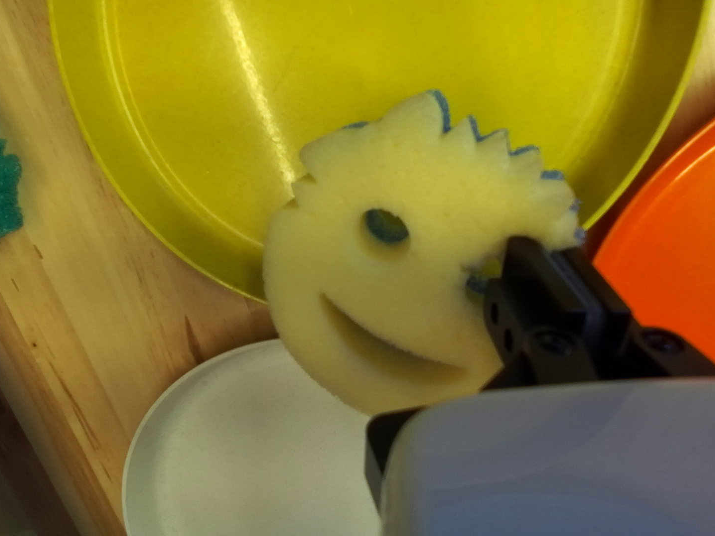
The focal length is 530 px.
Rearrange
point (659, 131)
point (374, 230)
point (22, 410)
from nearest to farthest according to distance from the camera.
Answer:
point (374, 230)
point (659, 131)
point (22, 410)

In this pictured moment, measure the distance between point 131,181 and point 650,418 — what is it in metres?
0.227

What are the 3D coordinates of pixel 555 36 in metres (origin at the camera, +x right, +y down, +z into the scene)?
(0.077, -0.091, 0.216)

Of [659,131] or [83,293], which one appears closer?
[659,131]

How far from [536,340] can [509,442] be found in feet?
0.153

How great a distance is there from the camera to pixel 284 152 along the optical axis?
0.796 ft

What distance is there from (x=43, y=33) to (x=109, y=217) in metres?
0.090

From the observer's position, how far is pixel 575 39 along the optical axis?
215 millimetres

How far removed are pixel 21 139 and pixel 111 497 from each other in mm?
222

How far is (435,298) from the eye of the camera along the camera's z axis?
6.45 inches

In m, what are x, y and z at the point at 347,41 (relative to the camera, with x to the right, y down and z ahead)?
(-0.005, -0.095, 0.226)

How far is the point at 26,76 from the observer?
252 millimetres

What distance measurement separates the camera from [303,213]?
0.164m

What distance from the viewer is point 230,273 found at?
0.245 m

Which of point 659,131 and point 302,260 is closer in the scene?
point 302,260

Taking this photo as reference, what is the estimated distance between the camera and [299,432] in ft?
0.946

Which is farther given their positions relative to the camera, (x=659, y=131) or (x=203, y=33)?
(x=203, y=33)

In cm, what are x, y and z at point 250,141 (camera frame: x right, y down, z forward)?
(-4.9, -5.8, 24.3)

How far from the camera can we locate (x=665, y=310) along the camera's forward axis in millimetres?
241

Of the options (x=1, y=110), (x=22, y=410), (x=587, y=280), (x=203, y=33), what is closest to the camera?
(x=587, y=280)

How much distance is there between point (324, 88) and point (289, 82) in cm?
1.6

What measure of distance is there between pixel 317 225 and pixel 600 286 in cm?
8.0

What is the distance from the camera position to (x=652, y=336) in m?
0.118
